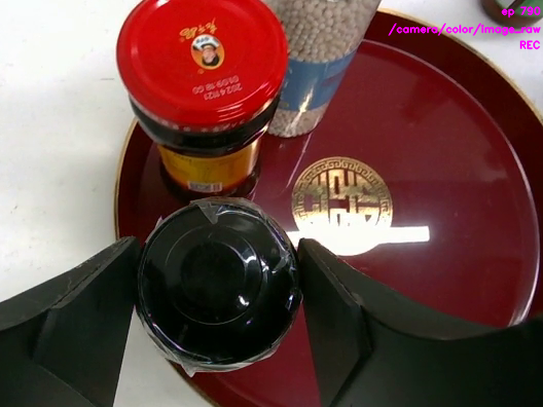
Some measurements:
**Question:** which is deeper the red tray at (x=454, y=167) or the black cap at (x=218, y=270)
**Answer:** The red tray.

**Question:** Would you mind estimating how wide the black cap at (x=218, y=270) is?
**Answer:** 0.053 metres.

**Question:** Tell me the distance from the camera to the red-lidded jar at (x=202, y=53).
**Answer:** 0.151 metres.

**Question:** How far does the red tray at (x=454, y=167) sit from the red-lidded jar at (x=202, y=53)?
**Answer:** 0.224 metres.

